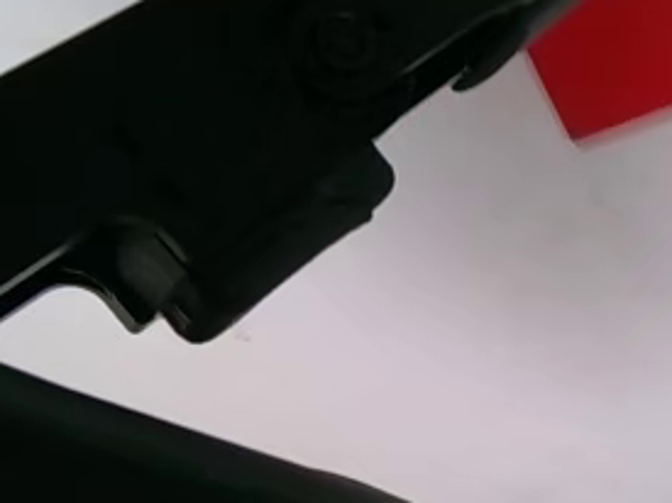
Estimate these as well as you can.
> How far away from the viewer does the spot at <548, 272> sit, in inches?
13.0 in.
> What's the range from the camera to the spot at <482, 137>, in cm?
It's roughly 28.4 cm from the lens.
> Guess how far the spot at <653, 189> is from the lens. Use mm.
300 mm.
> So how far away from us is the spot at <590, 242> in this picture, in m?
Somewhere near 0.319 m.
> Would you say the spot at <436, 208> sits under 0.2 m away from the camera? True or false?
False.
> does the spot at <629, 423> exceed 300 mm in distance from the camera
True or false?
True.
